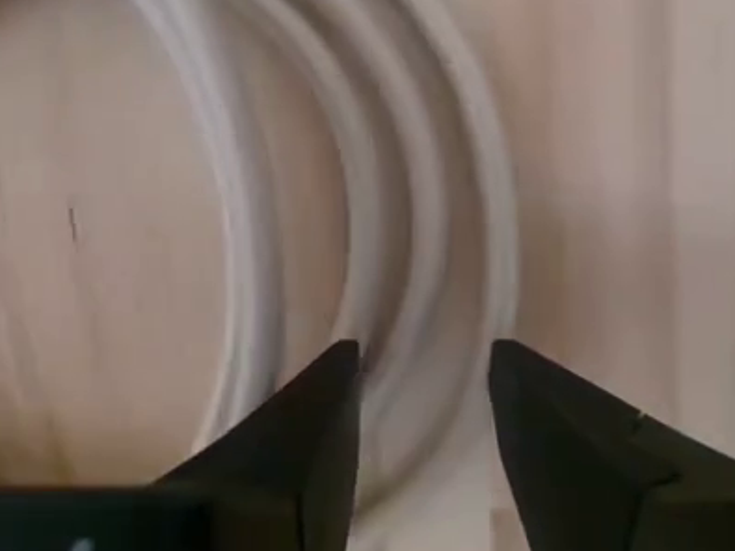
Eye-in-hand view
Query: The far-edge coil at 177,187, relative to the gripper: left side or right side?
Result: left
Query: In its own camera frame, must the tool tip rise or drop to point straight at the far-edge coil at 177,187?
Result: up
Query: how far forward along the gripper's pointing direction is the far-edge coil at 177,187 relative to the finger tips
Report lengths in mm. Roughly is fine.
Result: 9
